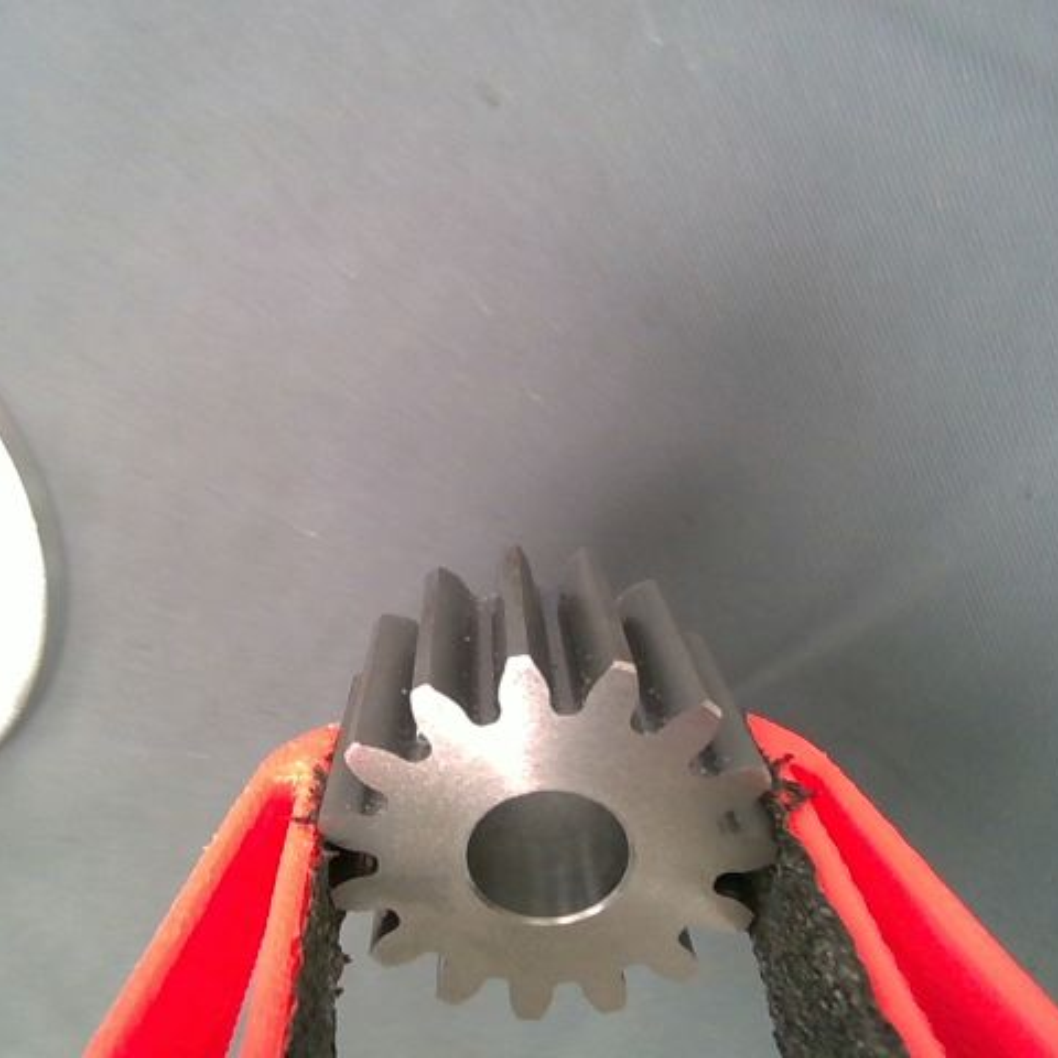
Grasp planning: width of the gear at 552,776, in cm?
Around 4.0 cm.

